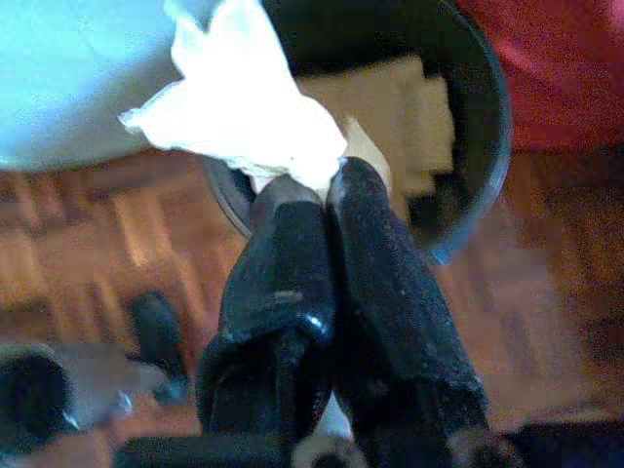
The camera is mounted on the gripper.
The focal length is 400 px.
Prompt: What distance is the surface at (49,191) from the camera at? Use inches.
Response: Roughly 27 inches

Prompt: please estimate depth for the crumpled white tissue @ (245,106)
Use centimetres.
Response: Roughly 8 centimetres

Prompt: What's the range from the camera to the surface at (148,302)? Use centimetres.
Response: Roughly 66 centimetres

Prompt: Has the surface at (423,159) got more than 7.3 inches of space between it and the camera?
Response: Yes

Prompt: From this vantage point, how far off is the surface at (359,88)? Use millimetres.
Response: Roughly 463 millimetres

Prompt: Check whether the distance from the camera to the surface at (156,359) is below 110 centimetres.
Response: Yes

